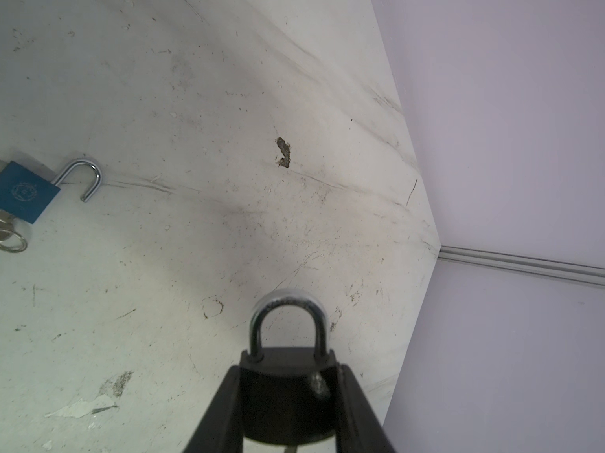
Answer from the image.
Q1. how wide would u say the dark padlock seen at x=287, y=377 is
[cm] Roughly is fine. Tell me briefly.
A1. Around 3 cm across.

